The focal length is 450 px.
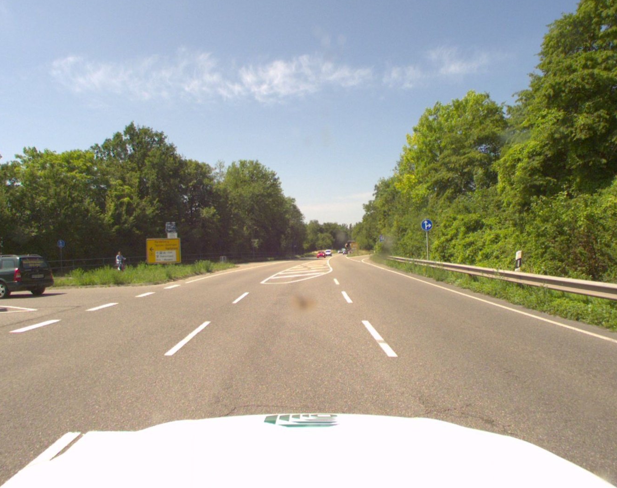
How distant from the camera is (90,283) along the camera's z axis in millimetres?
19247

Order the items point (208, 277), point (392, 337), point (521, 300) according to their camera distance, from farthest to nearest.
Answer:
point (208, 277)
point (521, 300)
point (392, 337)

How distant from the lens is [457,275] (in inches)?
697

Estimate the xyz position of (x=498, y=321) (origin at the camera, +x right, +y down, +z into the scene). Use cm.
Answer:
(365, 148, 880)

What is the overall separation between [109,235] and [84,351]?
34159 mm

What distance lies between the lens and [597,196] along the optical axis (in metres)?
14.1

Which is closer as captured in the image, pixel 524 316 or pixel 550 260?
pixel 524 316

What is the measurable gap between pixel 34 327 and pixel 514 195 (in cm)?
1811

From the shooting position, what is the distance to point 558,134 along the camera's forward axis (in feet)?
50.5

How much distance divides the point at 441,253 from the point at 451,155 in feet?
30.4

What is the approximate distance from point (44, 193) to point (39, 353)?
40.1m

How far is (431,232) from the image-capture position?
2963 cm

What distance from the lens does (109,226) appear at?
125ft

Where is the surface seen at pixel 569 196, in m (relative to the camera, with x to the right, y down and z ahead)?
(9.60, -1.74, 16.94)

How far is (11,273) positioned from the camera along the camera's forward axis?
14.9 meters

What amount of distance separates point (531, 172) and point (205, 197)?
147ft

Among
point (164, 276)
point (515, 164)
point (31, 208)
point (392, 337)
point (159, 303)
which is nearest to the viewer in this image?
point (392, 337)

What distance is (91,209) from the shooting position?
1422 inches

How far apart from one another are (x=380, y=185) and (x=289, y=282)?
40039mm

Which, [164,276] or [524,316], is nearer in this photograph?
[524,316]

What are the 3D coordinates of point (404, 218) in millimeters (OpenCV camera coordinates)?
(8762, -2325, 41583)

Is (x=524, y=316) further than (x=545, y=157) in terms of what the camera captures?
No

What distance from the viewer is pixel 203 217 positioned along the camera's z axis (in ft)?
176
